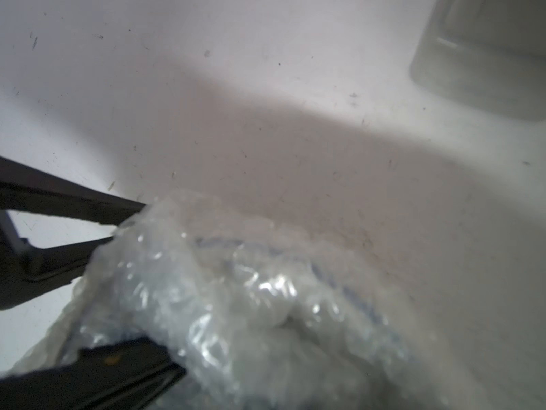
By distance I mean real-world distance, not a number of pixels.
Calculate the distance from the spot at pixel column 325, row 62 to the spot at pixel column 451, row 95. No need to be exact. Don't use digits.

five centimetres

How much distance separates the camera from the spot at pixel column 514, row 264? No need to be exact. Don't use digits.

eight centimetres

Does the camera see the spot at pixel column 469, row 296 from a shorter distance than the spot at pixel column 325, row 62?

yep

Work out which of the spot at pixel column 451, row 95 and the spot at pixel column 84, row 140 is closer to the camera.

the spot at pixel column 451, row 95

